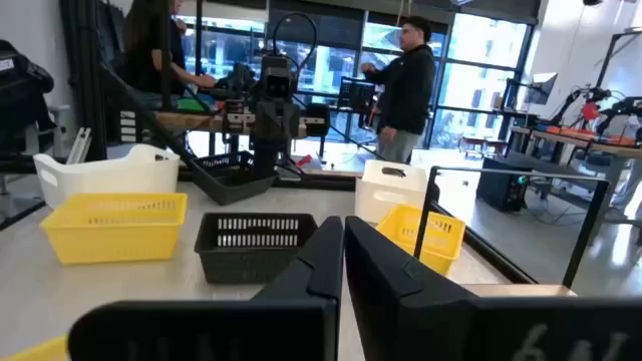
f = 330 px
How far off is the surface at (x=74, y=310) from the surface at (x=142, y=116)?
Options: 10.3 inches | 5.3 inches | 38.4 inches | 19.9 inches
19.9 inches
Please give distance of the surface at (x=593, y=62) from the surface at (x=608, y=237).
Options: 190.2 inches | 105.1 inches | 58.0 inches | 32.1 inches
58.0 inches
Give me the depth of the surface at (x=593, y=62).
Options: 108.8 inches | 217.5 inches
108.8 inches
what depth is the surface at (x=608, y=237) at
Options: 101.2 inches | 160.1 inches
101.2 inches
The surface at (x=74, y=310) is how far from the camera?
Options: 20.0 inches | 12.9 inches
12.9 inches
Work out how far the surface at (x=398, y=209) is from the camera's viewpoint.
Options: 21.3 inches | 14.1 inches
21.3 inches
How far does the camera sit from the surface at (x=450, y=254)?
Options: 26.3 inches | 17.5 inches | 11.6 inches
17.5 inches
